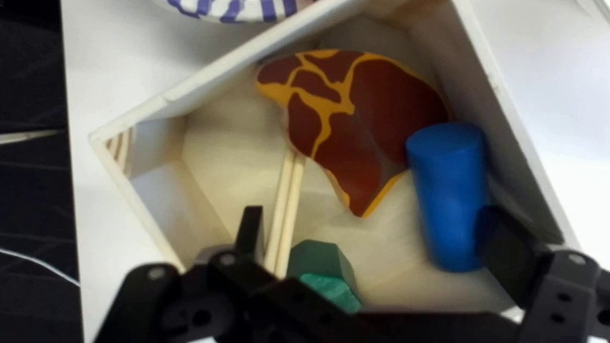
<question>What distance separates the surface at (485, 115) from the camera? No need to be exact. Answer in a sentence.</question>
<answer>From the viewpoint of this photo, the surface at (485, 115) is 15 cm away.</answer>
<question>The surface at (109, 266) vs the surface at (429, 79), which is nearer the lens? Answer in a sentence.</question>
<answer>Comparing the surface at (109, 266) and the surface at (429, 79), the smaller distance from the camera belongs to the surface at (429, 79).</answer>
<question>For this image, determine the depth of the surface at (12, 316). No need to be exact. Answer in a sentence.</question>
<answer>The surface at (12, 316) lies at roughly 95 cm from the camera.</answer>
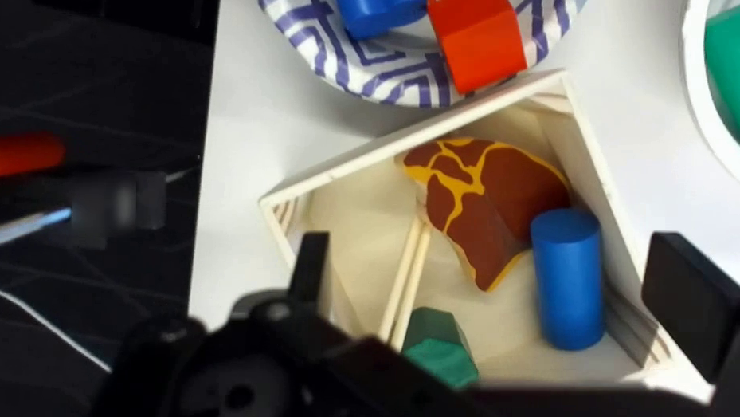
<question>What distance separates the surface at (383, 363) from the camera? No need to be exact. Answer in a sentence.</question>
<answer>From the viewpoint of this photo, the surface at (383, 363) is 9 cm away.</answer>
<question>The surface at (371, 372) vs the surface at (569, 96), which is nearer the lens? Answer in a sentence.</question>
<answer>Comparing the surface at (371, 372) and the surface at (569, 96), the smaller distance from the camera belongs to the surface at (371, 372).</answer>
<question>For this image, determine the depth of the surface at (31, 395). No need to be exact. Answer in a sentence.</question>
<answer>The surface at (31, 395) lies at roughly 106 cm from the camera.</answer>
